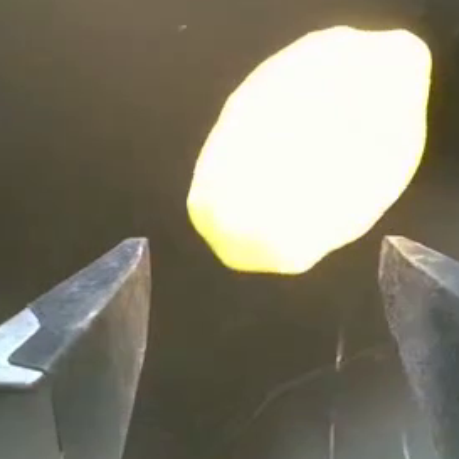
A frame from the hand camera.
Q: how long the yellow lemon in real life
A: 0.077 m
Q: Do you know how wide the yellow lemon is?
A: 0.051 m
